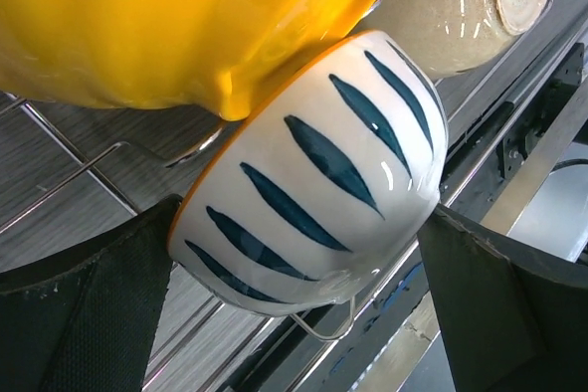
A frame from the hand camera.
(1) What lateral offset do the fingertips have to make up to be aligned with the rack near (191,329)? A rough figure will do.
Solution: 6 centimeters to the left.
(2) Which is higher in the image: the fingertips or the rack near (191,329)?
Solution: The fingertips.
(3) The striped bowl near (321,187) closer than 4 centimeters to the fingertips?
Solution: No.
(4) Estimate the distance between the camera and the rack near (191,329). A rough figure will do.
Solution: About 22 centimeters.
